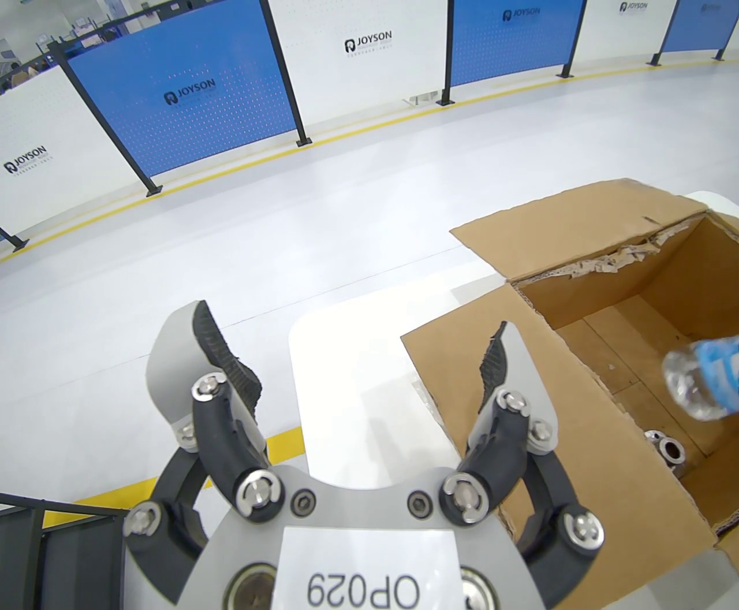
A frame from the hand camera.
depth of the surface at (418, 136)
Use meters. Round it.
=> 2.3
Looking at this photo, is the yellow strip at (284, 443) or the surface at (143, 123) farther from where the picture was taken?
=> surface at (143, 123)
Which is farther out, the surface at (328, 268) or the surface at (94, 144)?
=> surface at (94, 144)
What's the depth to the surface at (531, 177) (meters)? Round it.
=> 1.7
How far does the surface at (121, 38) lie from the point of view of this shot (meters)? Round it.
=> 1.6
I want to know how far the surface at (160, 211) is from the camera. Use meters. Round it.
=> 2.1
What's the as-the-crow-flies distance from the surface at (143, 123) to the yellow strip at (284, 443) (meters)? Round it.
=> 2.6
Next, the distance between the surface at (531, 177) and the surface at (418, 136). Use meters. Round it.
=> 1.0
